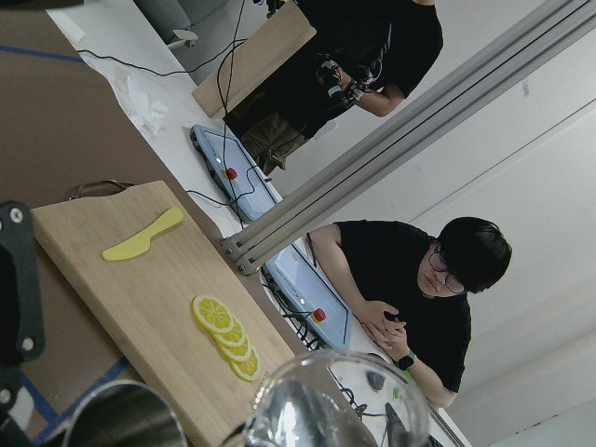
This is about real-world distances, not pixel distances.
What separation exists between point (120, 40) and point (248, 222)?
0.576 metres

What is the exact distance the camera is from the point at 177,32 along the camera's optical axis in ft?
6.714

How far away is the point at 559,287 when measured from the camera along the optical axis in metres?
2.469

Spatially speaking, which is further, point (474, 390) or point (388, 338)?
point (474, 390)

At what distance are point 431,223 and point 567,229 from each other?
0.726 m

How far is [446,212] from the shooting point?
2485 mm

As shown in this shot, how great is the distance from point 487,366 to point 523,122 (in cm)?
133.6

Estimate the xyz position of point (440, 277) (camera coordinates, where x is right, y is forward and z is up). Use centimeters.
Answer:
(40.0, 121.5, -15.8)

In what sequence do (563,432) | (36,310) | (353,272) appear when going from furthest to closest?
(563,432)
(353,272)
(36,310)

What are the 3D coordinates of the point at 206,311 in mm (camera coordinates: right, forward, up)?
(-113, 523, -109)

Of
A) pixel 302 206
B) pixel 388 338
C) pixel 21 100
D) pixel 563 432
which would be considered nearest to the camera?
pixel 21 100

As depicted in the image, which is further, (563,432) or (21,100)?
(563,432)

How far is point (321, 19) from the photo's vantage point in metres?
1.160

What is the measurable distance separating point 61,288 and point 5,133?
0.629ft

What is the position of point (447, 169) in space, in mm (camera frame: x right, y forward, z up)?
(835, 2425, 293)

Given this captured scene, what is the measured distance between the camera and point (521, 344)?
229.0 centimetres

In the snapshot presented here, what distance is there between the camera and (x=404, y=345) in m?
1.272

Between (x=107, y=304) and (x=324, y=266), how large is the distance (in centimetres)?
89.0

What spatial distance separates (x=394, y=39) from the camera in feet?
4.918

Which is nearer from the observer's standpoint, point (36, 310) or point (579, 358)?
point (36, 310)

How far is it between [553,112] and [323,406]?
97.50 inches

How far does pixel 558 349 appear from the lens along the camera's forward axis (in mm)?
2235

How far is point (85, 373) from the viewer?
0.375m
